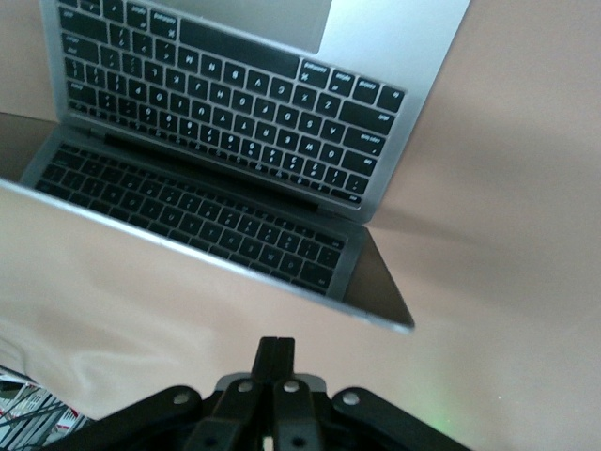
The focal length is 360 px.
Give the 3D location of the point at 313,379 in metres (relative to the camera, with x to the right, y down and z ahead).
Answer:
(0.004, 0.056, 0.133)

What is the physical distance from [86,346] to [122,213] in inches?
13.91

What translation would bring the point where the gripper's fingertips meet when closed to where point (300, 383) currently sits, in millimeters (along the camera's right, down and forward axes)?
(10, -8, -45)

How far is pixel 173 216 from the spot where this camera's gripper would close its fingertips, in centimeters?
17.7

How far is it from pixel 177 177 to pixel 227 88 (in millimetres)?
92

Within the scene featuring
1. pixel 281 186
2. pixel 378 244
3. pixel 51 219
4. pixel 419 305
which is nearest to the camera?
pixel 281 186

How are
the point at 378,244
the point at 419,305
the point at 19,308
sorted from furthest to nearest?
the point at 19,308, the point at 419,305, the point at 378,244

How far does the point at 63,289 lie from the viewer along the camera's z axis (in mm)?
473

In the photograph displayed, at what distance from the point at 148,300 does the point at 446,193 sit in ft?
1.197

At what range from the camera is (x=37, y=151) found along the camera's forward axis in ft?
1.024

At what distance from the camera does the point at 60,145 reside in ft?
1.061

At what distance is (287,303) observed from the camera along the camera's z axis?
1.341ft

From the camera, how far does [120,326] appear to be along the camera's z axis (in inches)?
19.31

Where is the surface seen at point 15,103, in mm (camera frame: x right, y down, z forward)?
(-269, -115, 337)

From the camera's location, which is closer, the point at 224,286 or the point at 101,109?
the point at 101,109

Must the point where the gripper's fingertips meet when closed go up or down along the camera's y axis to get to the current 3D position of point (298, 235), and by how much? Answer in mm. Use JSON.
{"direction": "up", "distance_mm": 53}

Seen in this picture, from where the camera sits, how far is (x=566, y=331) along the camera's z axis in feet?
1.173

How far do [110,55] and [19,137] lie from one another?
117 millimetres

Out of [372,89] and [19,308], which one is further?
[19,308]

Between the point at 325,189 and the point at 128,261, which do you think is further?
the point at 128,261

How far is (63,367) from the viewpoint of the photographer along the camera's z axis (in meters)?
0.567

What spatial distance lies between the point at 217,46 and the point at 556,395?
1.628ft

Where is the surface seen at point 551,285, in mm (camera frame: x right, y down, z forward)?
(230, 54, 333)

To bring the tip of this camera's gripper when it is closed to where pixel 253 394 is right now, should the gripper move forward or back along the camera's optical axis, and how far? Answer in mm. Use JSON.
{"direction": "back", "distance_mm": 50}

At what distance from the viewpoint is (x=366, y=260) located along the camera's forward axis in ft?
0.990

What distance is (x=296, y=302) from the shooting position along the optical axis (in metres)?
0.405

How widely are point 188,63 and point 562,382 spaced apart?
0.491 metres
